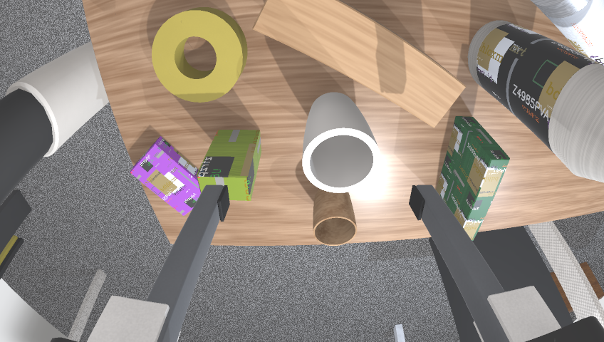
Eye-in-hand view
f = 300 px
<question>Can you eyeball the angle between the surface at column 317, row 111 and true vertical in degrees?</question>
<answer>5</answer>
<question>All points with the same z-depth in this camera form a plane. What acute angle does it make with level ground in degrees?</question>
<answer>37</answer>
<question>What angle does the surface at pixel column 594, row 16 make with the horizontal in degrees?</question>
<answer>22</answer>
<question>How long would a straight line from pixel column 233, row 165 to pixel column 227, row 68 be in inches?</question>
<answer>2.7</answer>
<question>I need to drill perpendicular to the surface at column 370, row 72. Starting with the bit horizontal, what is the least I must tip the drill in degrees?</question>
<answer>90</answer>
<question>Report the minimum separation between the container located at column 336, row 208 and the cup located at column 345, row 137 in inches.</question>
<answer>1.9</answer>
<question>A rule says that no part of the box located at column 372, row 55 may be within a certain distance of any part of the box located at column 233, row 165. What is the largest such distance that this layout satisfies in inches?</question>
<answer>3.6</answer>
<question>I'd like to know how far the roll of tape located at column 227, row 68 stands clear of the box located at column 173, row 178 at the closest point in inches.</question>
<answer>2.2</answer>
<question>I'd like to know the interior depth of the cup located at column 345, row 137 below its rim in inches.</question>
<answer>2.4</answer>
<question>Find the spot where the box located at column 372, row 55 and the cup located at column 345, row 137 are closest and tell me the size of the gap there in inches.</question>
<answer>1.0</answer>
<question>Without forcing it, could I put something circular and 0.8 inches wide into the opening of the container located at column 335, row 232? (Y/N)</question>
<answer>Y</answer>
